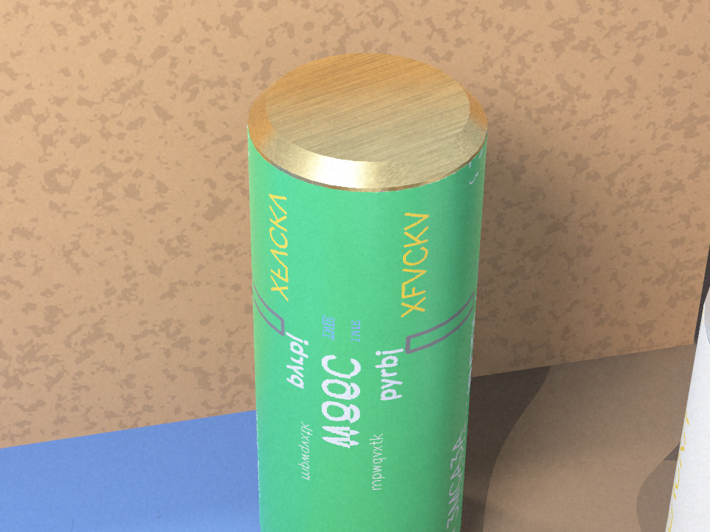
I'd like the distance from the camera to the can @ <364, 292>. -> 15.0 inches or so.
Which object has the greater depth, pixel <42, 272> or pixel <371, 247>? -> That would be pixel <42, 272>.
Pixel <330, 111> — depth? -> It's about 14.9 inches away.
What is the distance between pixel <351, 291> and pixel <42, 272>, measured point to point? -> They're about 4.3 inches apart.
